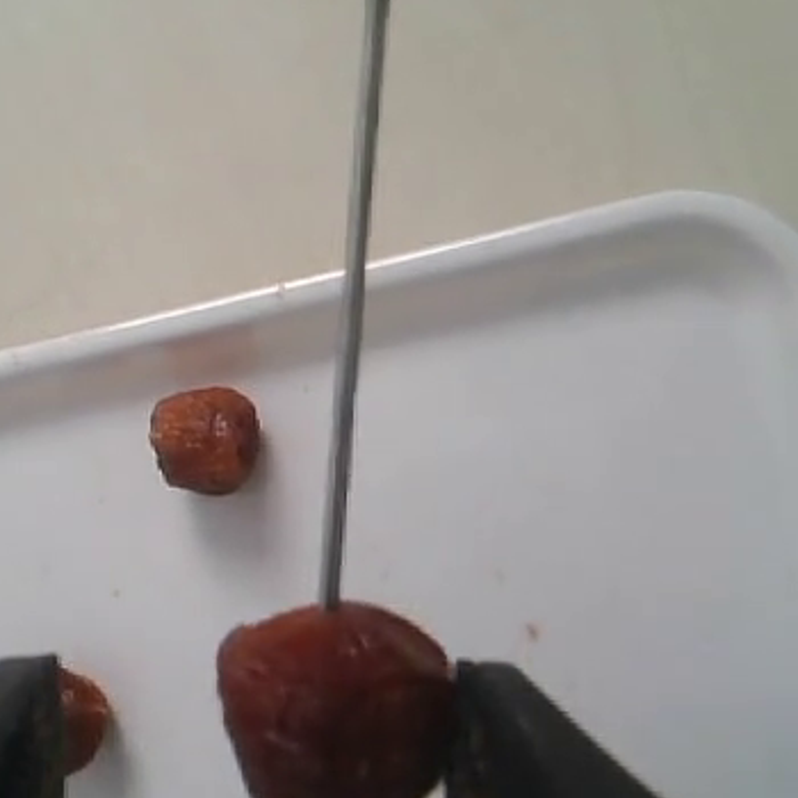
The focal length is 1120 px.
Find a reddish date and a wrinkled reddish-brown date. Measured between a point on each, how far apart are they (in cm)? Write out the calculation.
Reddish date: at (85, 707), depth ≈ 26.2 cm
Wrinkled reddish-brown date: at (334, 696), depth ≈ 11.1 cm
Offset in the image plane ≈ 6.0 cm
Depth offset = 26.2 − 11.1 = 15.1 cm
Total distance = √(offset in the image plane² + depth offset²) = √(6.0² + 15.1²) = 16.2 cm
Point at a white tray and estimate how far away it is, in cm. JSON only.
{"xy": [616, 493], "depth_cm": 25.4}
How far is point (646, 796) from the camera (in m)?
0.089
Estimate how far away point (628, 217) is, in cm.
25.3
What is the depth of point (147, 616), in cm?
27.6
